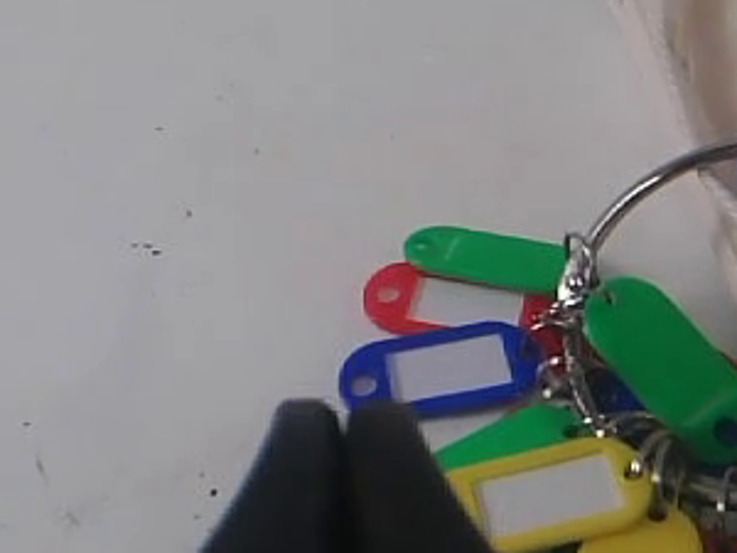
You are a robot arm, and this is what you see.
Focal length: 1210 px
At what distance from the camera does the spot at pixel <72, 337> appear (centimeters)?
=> Its depth is about 30.1 cm.
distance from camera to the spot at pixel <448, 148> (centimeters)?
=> Looks like 34.1 cm.
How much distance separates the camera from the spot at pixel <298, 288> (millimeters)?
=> Estimated at 309 mm.
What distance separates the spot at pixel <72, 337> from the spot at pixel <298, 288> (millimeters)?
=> roughly 58 mm
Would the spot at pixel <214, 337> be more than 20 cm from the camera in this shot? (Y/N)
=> Y
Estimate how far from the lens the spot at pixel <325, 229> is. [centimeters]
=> About 32.2 cm.
